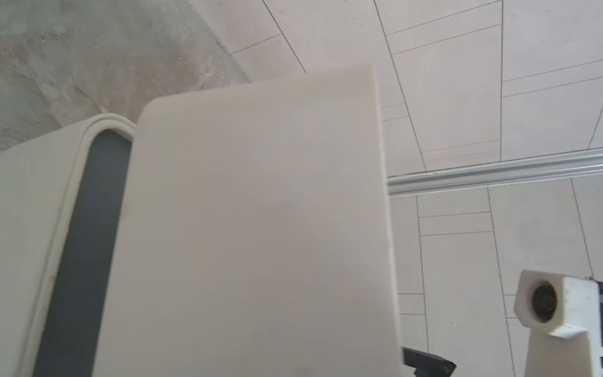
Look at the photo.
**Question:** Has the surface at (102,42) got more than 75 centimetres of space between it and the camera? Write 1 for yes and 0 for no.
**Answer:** 0

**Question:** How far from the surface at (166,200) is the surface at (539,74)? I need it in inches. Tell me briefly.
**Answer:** Measured point to point, the surface at (539,74) and the surface at (166,200) are 25 inches apart.

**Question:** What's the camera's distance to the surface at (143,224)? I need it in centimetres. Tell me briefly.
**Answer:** The z-distance from the camera to the surface at (143,224) is 8 centimetres.

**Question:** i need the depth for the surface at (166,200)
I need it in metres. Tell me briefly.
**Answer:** Along the camera's viewing axis, the surface at (166,200) is 0.08 metres out.

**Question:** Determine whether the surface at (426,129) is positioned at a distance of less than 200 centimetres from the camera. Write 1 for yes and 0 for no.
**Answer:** 1

